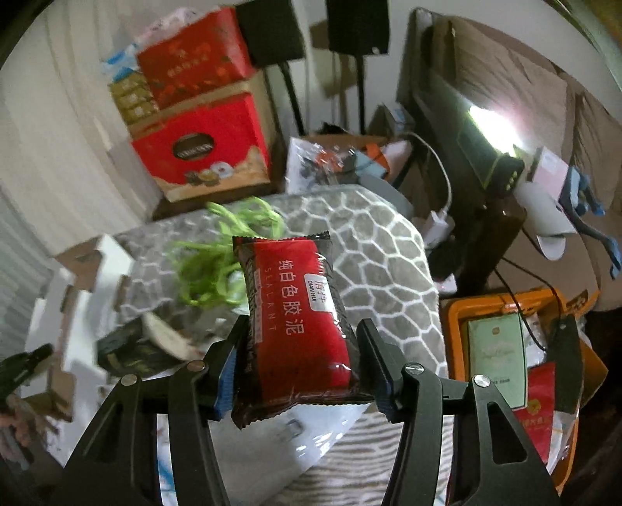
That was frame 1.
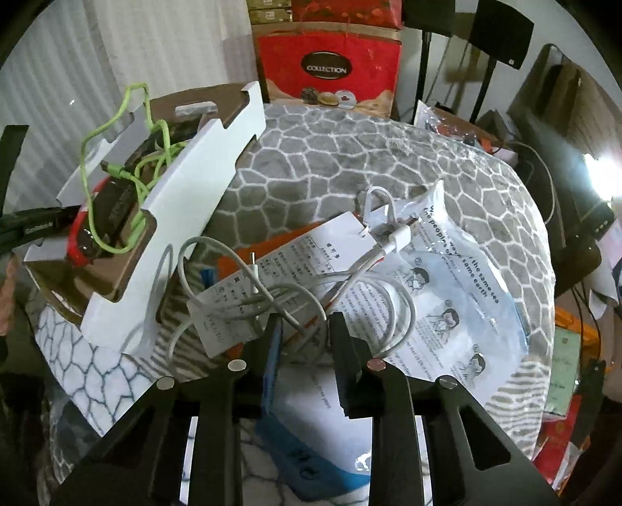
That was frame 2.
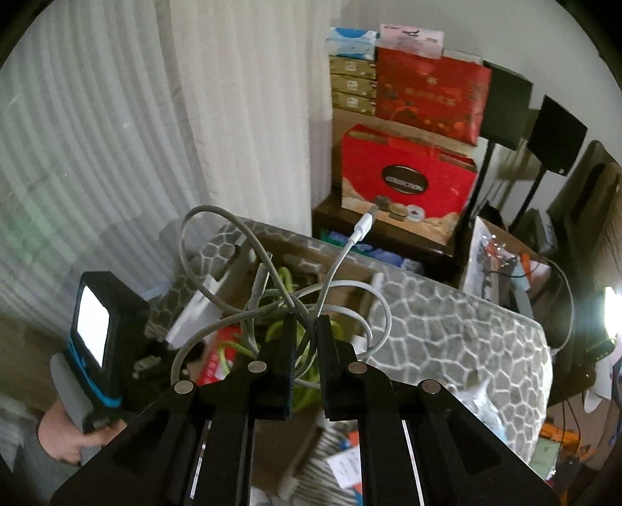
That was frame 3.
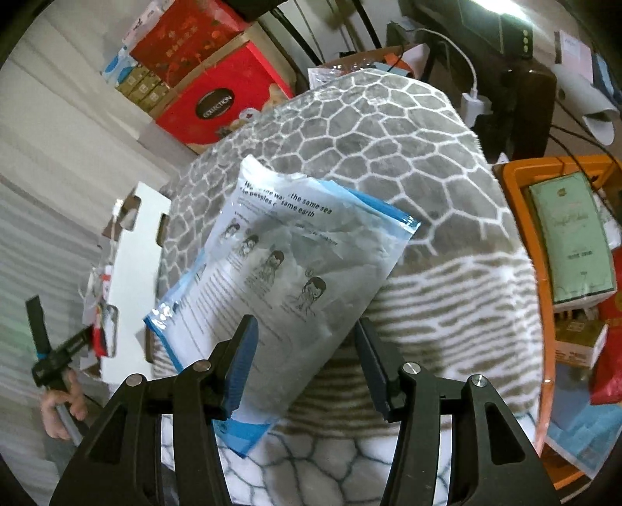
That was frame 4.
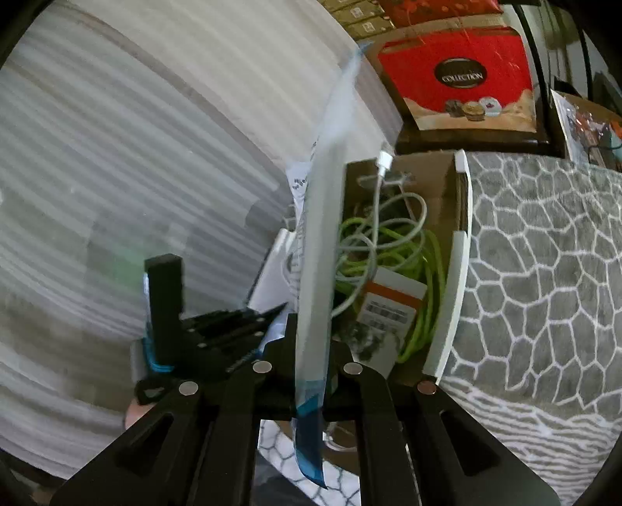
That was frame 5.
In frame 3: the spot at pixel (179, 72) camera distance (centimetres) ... 21.7
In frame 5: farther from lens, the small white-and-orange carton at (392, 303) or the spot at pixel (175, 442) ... small white-and-orange carton at (392, 303)
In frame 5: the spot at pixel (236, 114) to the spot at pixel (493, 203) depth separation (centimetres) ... 13.0
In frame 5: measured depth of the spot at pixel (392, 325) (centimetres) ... 15.9
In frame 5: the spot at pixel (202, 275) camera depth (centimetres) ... 51.0
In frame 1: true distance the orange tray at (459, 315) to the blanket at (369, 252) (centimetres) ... 15.5
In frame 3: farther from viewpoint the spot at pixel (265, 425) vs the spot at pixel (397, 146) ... spot at pixel (397, 146)
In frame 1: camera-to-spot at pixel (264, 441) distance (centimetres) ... 13.3
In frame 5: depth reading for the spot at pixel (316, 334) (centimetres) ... 6.8
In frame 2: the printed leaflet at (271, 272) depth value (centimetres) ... 14.7
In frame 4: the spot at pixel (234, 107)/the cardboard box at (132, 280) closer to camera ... cardboard box at (132, 280)
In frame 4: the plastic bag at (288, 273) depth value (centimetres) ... 15.0
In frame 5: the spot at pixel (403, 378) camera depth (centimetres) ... 16.5
